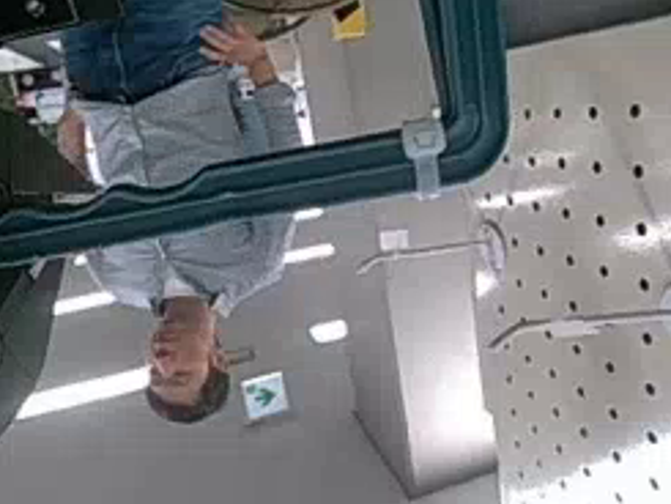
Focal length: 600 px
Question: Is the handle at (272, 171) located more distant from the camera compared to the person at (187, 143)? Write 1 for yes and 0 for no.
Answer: 0

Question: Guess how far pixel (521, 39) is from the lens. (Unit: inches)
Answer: The camera is 15.6 in from pixel (521, 39).

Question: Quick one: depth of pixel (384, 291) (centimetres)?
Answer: Its depth is about 238.6 cm.

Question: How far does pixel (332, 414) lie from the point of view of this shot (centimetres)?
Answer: Looks like 324.1 cm.

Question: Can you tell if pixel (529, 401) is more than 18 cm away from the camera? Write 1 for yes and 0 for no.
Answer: 1

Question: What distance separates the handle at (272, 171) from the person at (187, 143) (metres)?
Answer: Close to 1.298 m.

